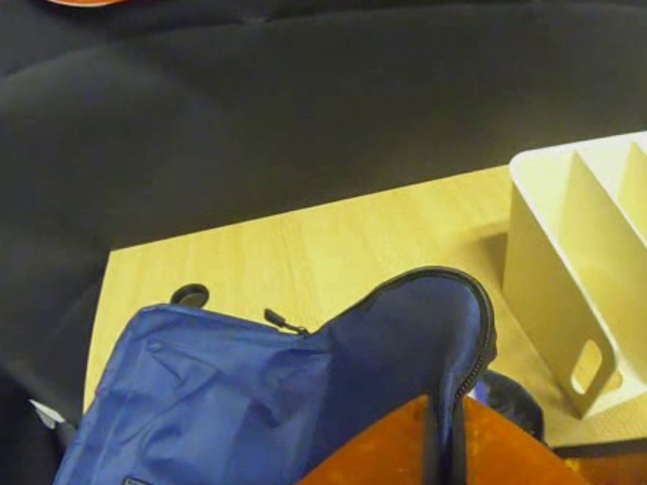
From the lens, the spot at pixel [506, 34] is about 50.6 cm away.
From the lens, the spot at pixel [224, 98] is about 54.1 cm away.
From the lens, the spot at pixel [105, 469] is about 33.0 cm away.
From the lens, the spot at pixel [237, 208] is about 70.1 cm away.
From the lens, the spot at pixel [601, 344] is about 33.0 cm away.
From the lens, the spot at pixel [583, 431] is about 38.4 cm away.
